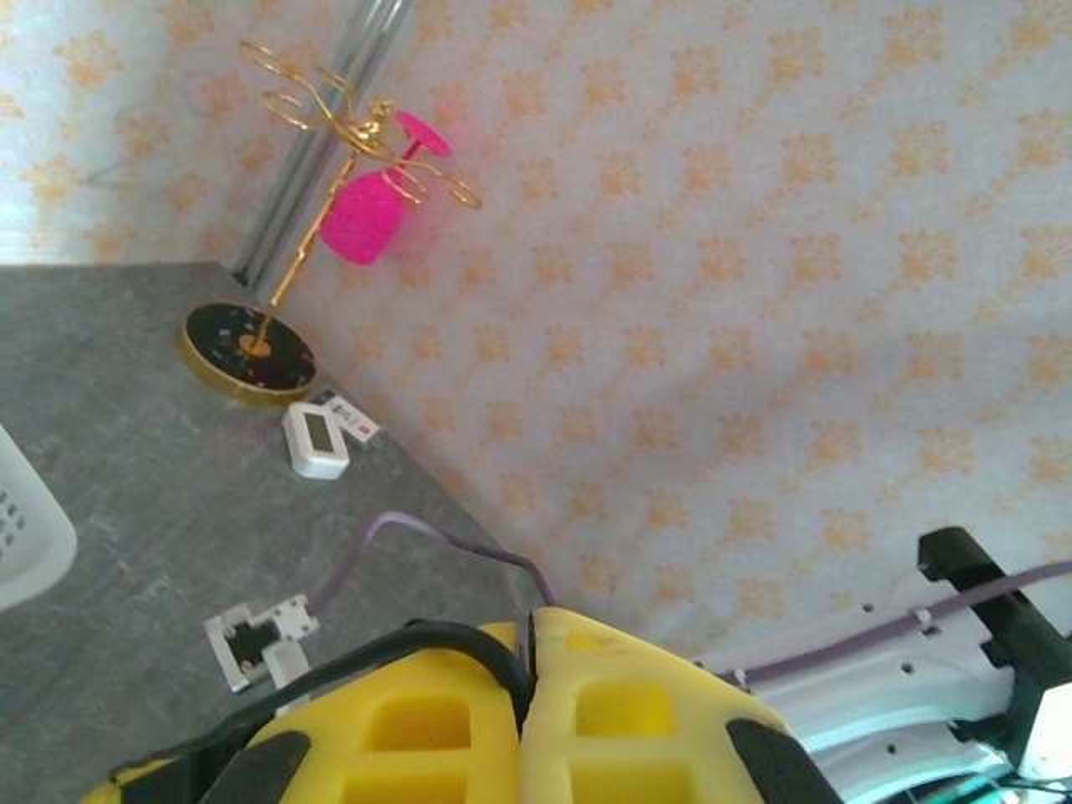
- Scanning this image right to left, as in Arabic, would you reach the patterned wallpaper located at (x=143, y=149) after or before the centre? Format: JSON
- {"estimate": "after"}
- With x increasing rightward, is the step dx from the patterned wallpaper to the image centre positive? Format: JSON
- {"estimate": "yes"}
